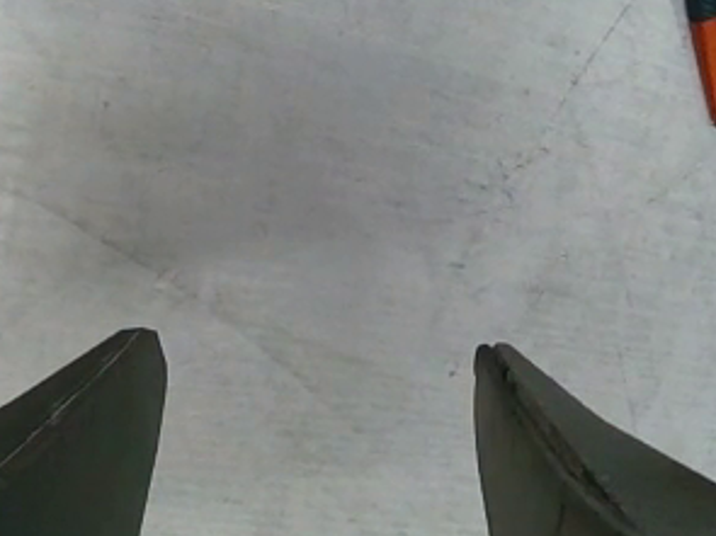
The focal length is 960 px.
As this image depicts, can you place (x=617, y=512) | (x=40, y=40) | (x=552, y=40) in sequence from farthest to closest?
1. (x=552, y=40)
2. (x=40, y=40)
3. (x=617, y=512)

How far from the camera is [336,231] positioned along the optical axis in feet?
0.638

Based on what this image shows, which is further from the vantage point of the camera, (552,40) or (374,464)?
(374,464)

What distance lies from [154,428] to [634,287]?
0.118m

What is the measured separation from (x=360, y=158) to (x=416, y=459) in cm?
7.5

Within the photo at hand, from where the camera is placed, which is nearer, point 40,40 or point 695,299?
point 40,40

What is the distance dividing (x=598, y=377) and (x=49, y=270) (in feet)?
0.412

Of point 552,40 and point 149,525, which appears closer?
point 552,40

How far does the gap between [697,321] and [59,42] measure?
154mm

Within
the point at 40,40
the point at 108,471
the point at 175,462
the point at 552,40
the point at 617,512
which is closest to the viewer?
the point at 617,512

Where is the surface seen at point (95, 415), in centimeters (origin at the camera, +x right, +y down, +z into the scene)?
(-3.2, 1.8, 11.5)

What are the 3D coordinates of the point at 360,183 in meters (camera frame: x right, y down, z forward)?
(0.000, -0.017, 0.191)

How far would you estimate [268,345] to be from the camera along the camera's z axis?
20.2 centimetres

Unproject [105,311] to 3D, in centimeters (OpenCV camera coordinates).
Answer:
(-5.0, 0.9, 19.0)

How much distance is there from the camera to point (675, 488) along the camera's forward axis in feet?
0.288

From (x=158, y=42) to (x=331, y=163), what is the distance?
1.59 inches

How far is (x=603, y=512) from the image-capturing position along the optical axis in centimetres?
8.1

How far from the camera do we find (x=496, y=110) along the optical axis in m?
0.191

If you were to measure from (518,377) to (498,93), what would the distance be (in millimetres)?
83

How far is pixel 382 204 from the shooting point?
194 mm

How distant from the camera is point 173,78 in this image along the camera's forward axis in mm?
174

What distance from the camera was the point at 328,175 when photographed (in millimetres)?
189

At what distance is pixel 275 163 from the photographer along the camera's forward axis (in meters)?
0.186
